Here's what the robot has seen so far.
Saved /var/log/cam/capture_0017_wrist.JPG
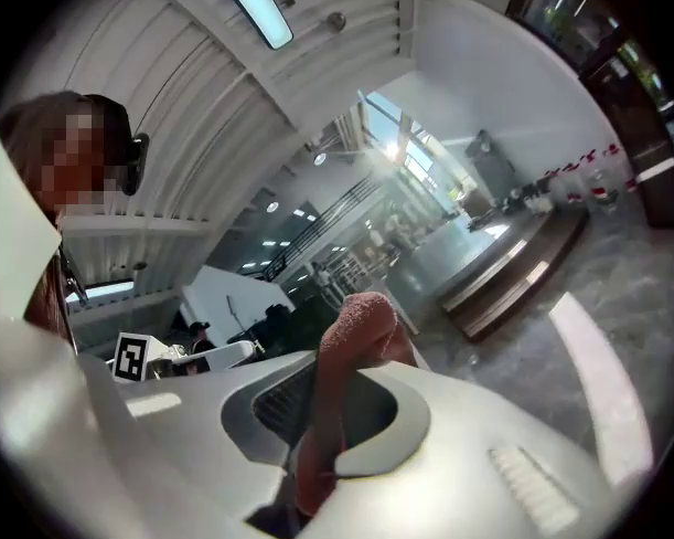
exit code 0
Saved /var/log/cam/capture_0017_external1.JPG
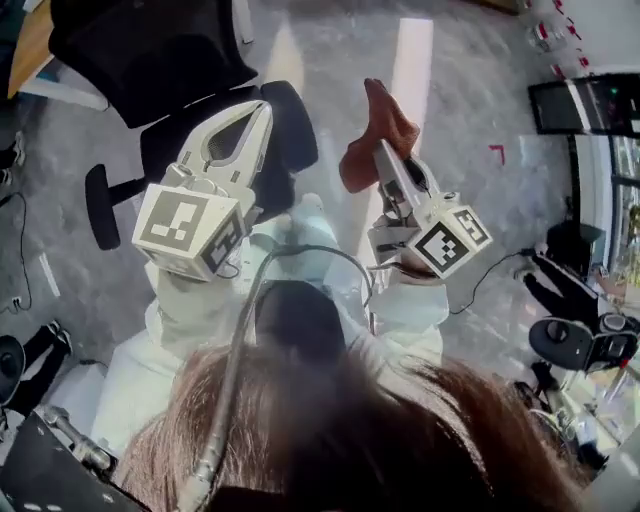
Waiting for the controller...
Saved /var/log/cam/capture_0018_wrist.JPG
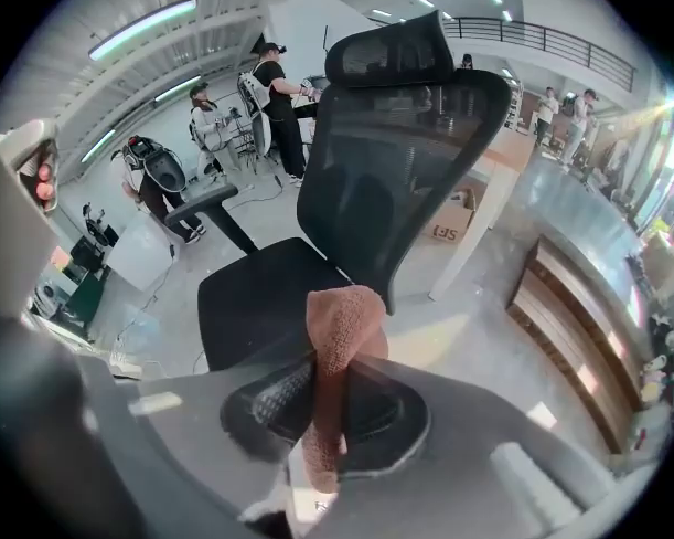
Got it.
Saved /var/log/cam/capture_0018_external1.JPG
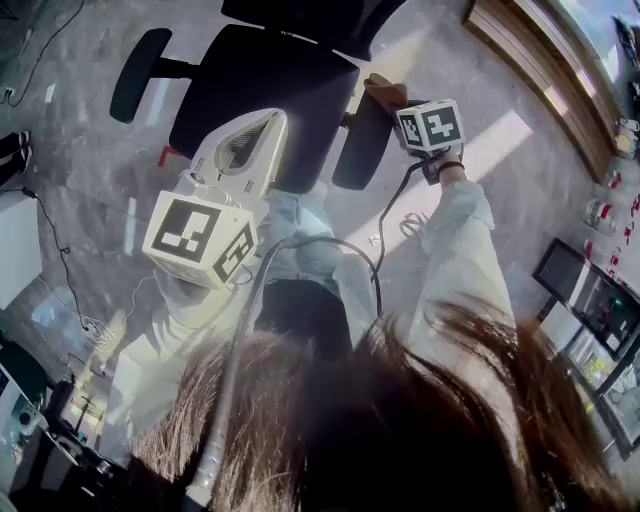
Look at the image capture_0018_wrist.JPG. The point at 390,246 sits 1 foot from the camera.
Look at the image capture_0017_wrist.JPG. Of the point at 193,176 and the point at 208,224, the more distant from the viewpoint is the point at 208,224.
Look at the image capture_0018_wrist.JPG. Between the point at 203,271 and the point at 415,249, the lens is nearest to the point at 415,249.
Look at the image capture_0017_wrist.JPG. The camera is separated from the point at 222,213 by 7 feet.
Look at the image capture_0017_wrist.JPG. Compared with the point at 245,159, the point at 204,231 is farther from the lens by 1 foot.
